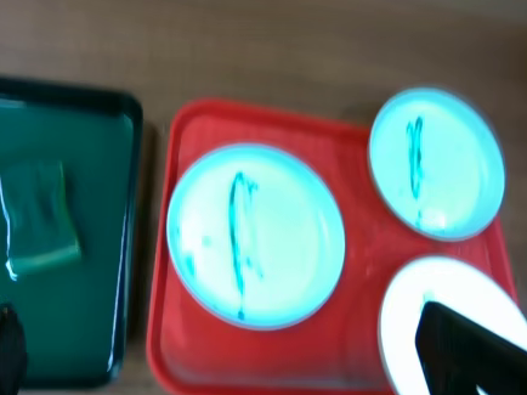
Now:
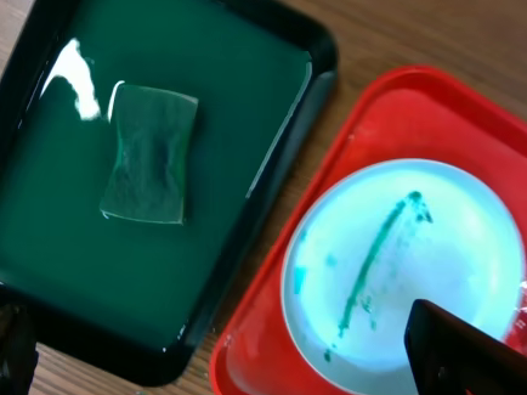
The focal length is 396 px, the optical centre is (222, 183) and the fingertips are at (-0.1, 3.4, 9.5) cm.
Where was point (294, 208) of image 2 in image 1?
[159, 216]
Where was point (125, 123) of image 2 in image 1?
[12, 194]
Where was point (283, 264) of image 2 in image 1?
[171, 258]
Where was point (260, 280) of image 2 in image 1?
[158, 279]
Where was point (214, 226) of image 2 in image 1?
[107, 251]
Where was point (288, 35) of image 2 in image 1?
[103, 109]
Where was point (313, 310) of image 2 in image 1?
[213, 282]
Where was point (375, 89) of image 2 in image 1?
[176, 120]
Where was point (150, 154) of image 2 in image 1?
[37, 207]
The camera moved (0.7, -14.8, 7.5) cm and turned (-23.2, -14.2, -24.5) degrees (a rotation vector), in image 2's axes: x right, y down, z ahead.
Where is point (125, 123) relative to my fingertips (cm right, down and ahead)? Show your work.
Match in image 1: (12, 194)
Lens distortion: small
With the camera's turn undone = (12, 194) rotated by (23.2, 14.2, 24.5) degrees = (156, -35)
Parallax in y = -35 - 123 = -158 px
Pixels from centre = -35 - 183 = -218 px
Depth = (focal length * move down - pixels from centre * move ahead) / parallax = (396 * (-14.8) - (-218) * 7.5) / (-158) = (-5860.8 - (-1635)) / (-158) = -4225.8 / (-158) = 26.7 cm
Right of the camera = (x - centre x) * depth / focal length = (125 - 222) * 26.7 / 396 = -6.5 cm
Down from the camera = (y - centre y) * depth / focal length = (123 - 183) * 26.7 / 396 = -4.0 cm
Offset = (right, down, depth) - fingertips = (-6.5, -4.0, 26.7) - (-0.1, 3.4, 9.5) = (-6.4, -7.4, 17.2) cm
Between the fingers? no
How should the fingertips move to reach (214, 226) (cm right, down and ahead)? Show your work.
Match in image 1: (107, 251)
Lens distortion: small
With the camera's turn undone = (107, 251) rotated by (23.2, 14.2, 24.5) degrees = (221, 60)
Parallax in y = 60 - 226 = -166 px
Pixels from centre = 60 - 183 = -123 px
Depth = (focal length * move down - pixels from centre * move ahead) / parallax = (396 * (-14.8) - (-123) * 7.5) / (-166) = (-5860.8 - (-922.5)) / (-166) = -4938.3 / (-166) = 29.7 cm
Right of the camera = (x - centre x) * depth / focal length = (214 - 222) * 29.7 / 396 = -0.6 cm
Down from the camera = (y - centre y) * depth / focal length = (226 - 183) * 29.7 / 396 = 3.2 cm
Offset = (right, down, depth) - fingertips = (-0.6, 3.2, 29.7) - (-0.1, 3.4, 9.5) = (-0.5, -0.2, 20.2) cm
Between the fingers? no
